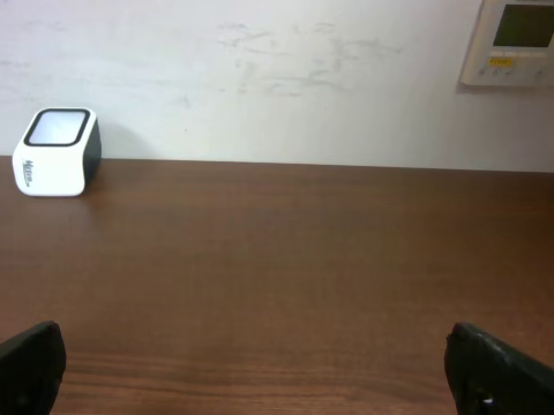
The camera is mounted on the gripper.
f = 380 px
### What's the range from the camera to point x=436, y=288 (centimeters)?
38 centimeters.

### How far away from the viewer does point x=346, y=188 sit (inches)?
22 inches.

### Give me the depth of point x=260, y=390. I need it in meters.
0.27 meters.

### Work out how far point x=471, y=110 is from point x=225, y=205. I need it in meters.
0.42 meters.

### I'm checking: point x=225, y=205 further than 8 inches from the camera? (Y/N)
Y.

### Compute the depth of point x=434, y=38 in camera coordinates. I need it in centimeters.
55 centimeters.

